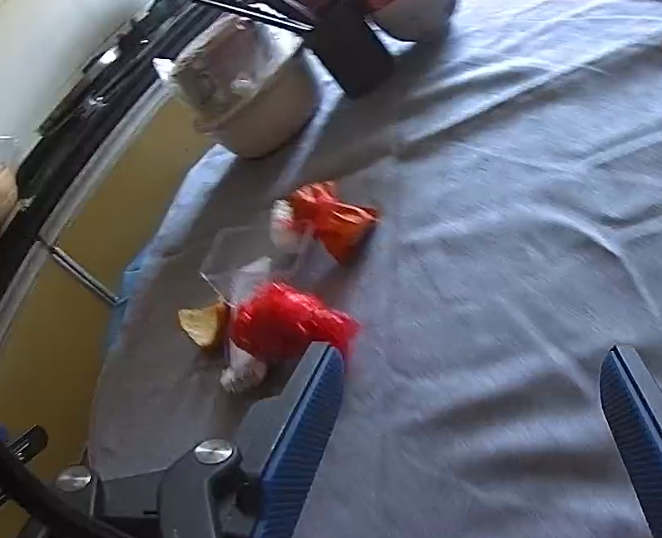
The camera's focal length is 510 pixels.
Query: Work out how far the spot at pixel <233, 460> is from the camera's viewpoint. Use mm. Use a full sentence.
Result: The spot at pixel <233, 460> sits 84mm from the camera.
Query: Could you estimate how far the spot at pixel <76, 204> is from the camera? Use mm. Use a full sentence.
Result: Seen from the camera, the spot at pixel <76, 204> lies at a depth of 704mm.
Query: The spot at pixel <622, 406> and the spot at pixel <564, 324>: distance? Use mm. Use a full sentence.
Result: Going straight from the spot at pixel <622, 406> to the spot at pixel <564, 324> covers 158mm.
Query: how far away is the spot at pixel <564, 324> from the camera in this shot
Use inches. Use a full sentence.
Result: In this image, the depth of the spot at pixel <564, 324> is roughly 9.5in.
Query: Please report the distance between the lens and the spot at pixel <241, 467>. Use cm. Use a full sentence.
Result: The estimated depth of the spot at pixel <241, 467> from the camera is 8.4cm.
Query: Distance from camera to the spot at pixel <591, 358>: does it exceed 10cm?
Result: yes
